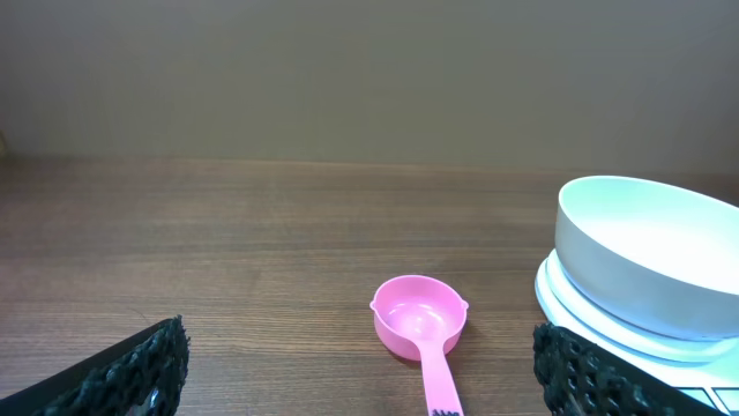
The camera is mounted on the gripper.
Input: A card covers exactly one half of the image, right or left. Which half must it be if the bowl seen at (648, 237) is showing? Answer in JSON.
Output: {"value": "left"}
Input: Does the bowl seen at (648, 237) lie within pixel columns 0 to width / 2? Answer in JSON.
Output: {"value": "no"}
